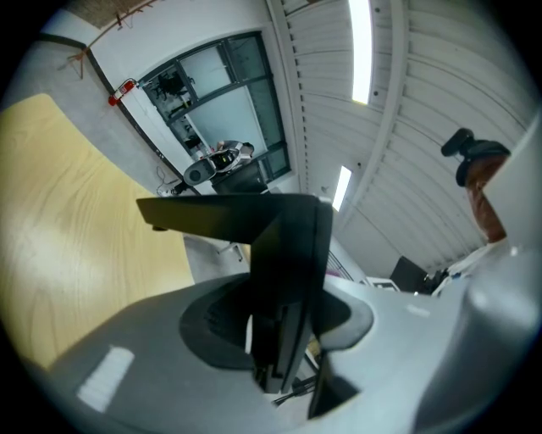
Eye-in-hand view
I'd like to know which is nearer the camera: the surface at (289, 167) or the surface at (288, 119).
the surface at (288, 119)
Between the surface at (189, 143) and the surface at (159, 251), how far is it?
8.4ft
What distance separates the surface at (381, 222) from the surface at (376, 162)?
3.9ft
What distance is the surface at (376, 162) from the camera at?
4.4ft
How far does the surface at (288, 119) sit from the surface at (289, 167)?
4.9ft
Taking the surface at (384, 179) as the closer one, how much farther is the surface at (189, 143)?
1.7ft
